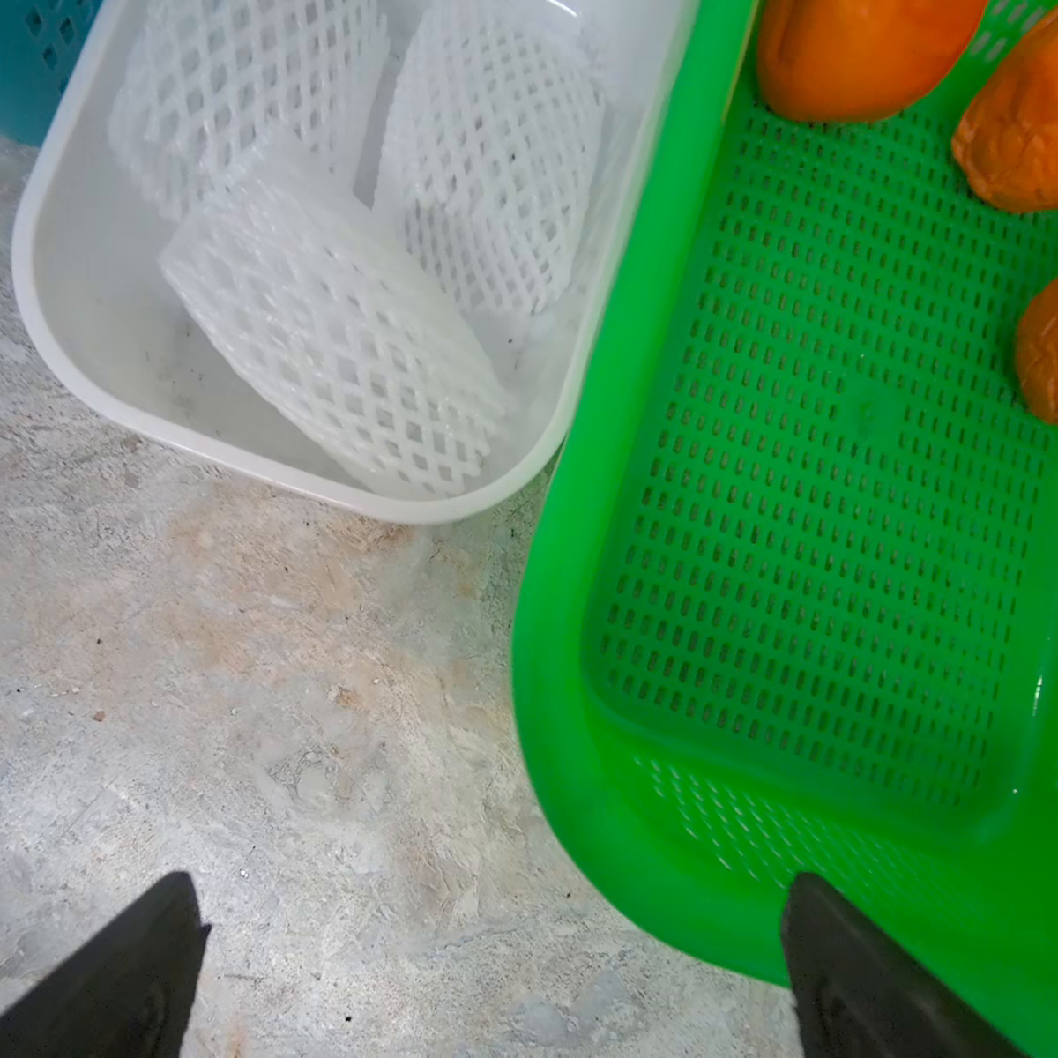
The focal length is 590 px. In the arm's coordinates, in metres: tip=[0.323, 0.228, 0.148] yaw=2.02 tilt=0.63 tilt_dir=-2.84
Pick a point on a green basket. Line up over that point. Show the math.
Green basket: pixel (577, 825)
Where the gripper would land: (449, 762)
Gap right in the image ≈ 0.025 m
Gap up in the image ≈ 0.001 m
Image right, in the arm's axes = (cos(yaw), sin(yaw)) = (cos(2.02), sin(2.02)) = (-0.434, 0.901)
Image up, in the arm's axes = (-sin(yaw), cos(yaw)) = (-0.901, -0.434)
Move = gap right × image right + gap up × image up = 0.025 × (-0.434, 0.901) + 0.001 × (-0.901, -0.434) = (-0.012, 0.022) m
Goal = tip + move = (0.323, 0.228) + (-0.012, 0.022) = (0.311, 0.250) m
Length of the move = √((-0.012)² + 0.022²) = 0.025 m
Already lined up (within 0.02 m)? 0.025 ≥ 0.02, so no
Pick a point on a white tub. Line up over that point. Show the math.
White tub: pixel (47, 302)
Where the gripper would land: (449, 762)
Gap right in the image ≈ -0.116 m
Gap up in the image ≈ 0.126 m
Image right, in the arm's axes = (cos(yaw), sin(yaw)) = (cos(2.02), sin(2.02)) = (-0.434, 0.901)
Image up, in the arm's axes = (-sin(yaw), cos(yaw)) = (-0.901, -0.434)
Move = gap right × image right + gap up × image up = -0.116 × (-0.434, 0.901) + 0.126 × (-0.901, -0.434) = (-0.063, -0.159) m
Goal = tip + move = (0.323, 0.228) + (-0.063, -0.159) = (0.260, 0.069) m
Length of the move = √((-0.063)² + (-0.159)²) = 0.171 m
Already lined up (within 0.02 m)? 0.171 ≥ 0.02, so no
